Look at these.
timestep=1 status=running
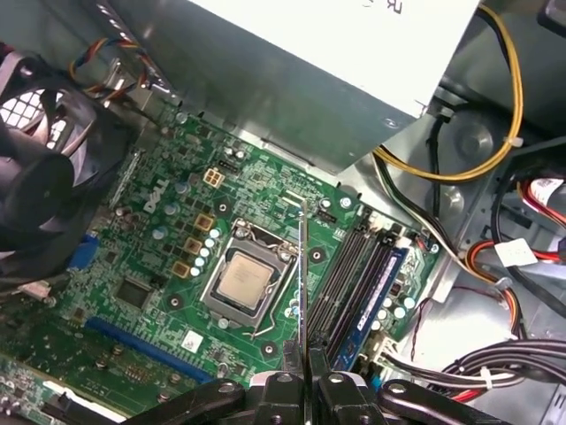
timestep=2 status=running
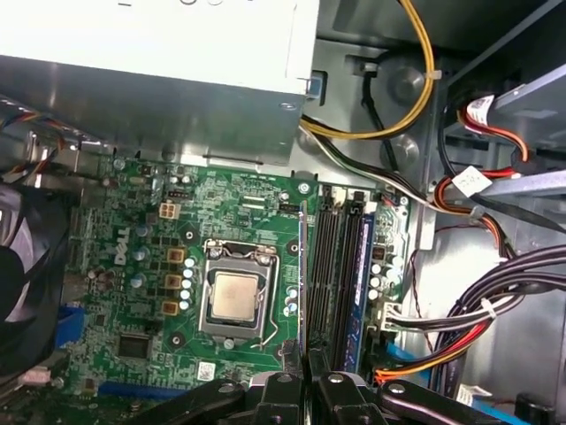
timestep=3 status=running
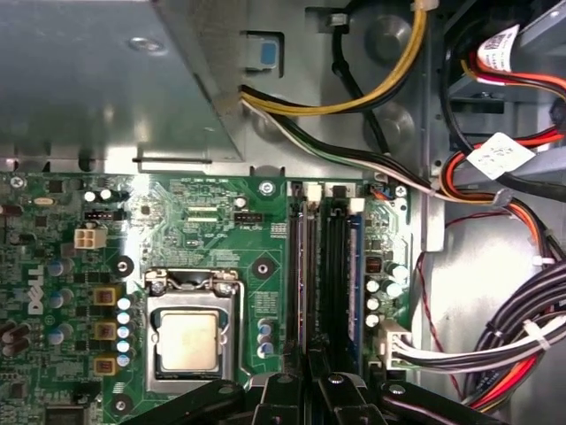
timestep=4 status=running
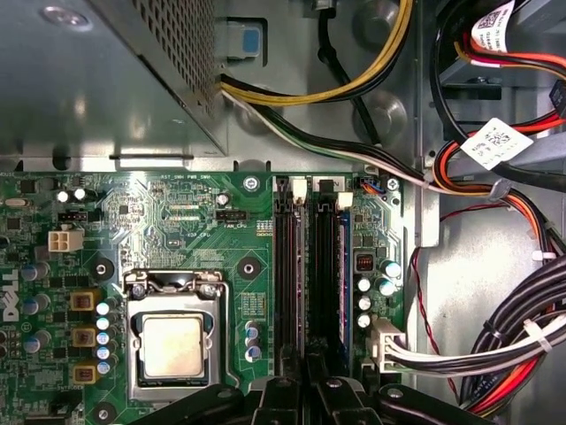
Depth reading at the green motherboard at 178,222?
17.9 centimeters
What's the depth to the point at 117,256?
17.8 centimeters
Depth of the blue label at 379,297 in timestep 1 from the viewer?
22.6 centimeters
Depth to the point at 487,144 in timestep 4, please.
11.2 centimeters
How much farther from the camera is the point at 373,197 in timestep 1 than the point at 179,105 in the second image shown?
12.4 centimeters
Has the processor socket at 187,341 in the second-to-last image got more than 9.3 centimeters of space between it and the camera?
yep
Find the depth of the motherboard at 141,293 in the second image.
24.8 centimeters
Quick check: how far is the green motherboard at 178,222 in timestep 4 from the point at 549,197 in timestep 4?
20.9 centimeters
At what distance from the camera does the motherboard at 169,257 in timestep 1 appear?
25.0 centimeters
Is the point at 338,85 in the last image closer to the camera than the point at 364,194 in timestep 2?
yep
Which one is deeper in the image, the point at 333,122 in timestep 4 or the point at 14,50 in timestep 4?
the point at 333,122 in timestep 4
